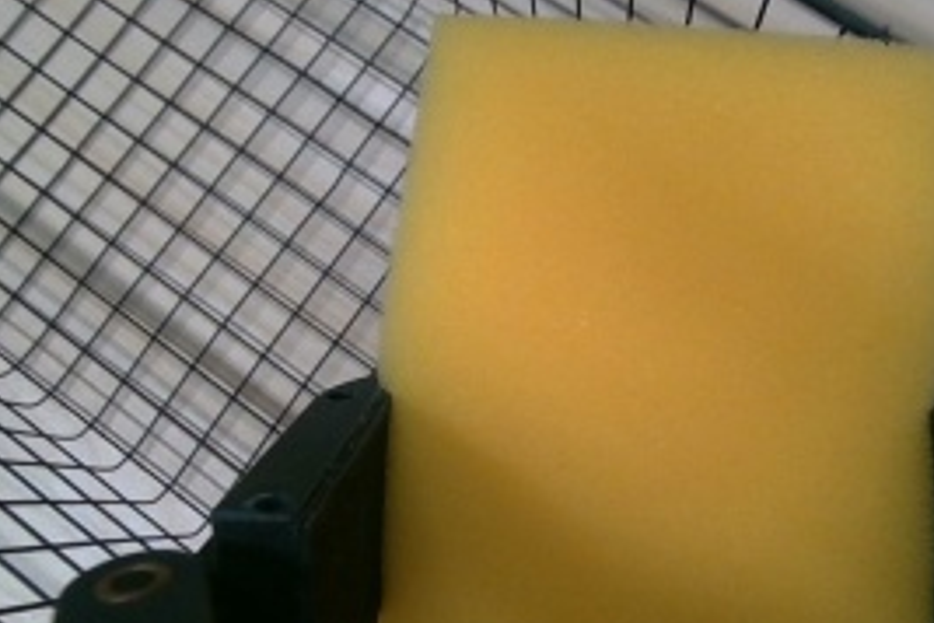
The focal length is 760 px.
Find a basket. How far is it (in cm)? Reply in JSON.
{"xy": [120, 113], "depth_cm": 20.1}
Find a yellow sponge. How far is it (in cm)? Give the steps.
Pixel: (673, 288)
Edges: (397, 401), (924, 431)
Size in pixels = sqrt((924 - 397)**2 + (431 - 401)**2) = 528 px
True size ~ 5.7 cm
Depth = focal length * true size / size in pixels = 760 * 5.7 / 528 = 8.2 cm
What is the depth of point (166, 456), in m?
0.19
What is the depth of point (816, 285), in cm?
8.0
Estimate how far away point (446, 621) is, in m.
0.08
